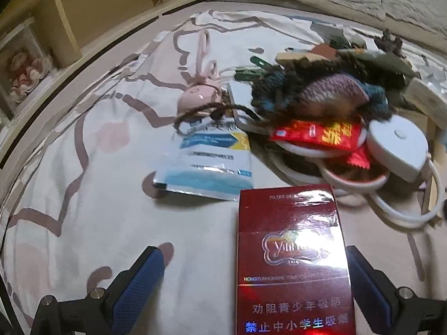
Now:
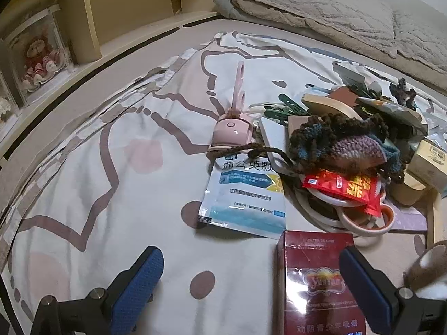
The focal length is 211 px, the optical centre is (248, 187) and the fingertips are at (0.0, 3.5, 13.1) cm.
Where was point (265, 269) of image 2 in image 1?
[227, 237]
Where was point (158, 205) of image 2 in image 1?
[121, 179]
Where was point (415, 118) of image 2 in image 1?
[403, 63]
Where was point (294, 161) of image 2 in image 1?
[260, 115]
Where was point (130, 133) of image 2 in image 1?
[103, 118]
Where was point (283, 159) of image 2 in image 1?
[248, 116]
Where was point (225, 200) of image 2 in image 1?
[182, 163]
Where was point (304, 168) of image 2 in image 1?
[270, 119]
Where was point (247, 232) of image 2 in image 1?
[207, 196]
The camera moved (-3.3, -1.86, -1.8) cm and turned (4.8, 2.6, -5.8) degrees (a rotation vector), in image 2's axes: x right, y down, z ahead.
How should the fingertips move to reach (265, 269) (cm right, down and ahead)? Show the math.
In image 1: (227, 237)
Lens distortion: small
Corrected for the turn = (227, 237) rotated by (-4.8, -2.6, 5.8) degrees = (211, 253)
Shift in x = 211 - 265 = -54 px
Pixels from centre = 211 - 248 = -37 px
Depth = (focal length * move right - pixels from centre * move ahead) / shift = (211 * (-3.3) - (-37) * (-1.8)) / (-54) = (-696.3 - 66.6) / (-54) = -762.9 / (-54) = 14.1 cm
Right of the camera ~ 1.2 cm
Down from the camera ~ 5.8 cm
Offset = (right, down, depth) - fingertips = (1.2, 5.8, 14.1) - (0.0, 3.5, 13.1) = (1.2, 2.3, 1.0) cm
Between the fingers? no
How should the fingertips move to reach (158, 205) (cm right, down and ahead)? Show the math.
In image 1: (121, 179)
Lens distortion: too large to triangulate
Depth by eye ~ 15.8 cm
Right of the camera ~ -7.3 cm
Down from the camera ~ 1.4 cm
Offset = (right, down, depth) - fingertips = (-7.3, 1.4, 15.8) - (0.0, 3.5, 13.1) = (-7.3, -2.1, 2.7) cm
Between the fingers? no
